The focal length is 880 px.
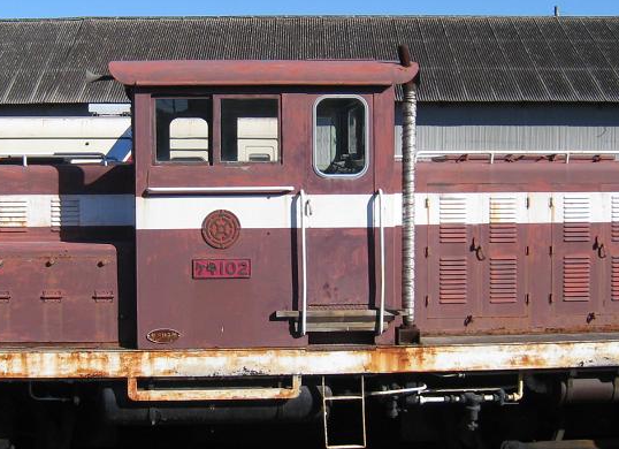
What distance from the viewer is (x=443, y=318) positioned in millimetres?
7549

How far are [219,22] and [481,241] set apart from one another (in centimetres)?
2258

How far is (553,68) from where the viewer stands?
26.7m

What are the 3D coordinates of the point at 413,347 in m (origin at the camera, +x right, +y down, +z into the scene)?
(0.79, 0.93, 6.86)

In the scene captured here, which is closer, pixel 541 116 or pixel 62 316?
pixel 62 316

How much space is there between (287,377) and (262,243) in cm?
105

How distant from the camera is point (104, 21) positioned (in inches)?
1108

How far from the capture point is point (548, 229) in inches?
303

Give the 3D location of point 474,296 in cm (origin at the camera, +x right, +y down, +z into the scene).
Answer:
(138, 60, 761)

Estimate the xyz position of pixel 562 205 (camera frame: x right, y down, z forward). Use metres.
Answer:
(2.15, -0.17, 7.72)

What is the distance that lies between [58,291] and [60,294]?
0.03 m

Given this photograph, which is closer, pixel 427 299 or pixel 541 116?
pixel 427 299

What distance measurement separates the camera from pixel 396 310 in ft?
22.8

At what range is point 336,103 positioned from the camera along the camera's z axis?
266 inches

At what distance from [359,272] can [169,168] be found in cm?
168

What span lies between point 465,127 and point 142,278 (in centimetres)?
1957

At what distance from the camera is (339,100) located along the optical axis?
6745 millimetres

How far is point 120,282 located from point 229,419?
138cm

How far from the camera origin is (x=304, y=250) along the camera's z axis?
265 inches

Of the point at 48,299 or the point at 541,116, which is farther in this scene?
the point at 541,116

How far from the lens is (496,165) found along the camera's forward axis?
770 centimetres
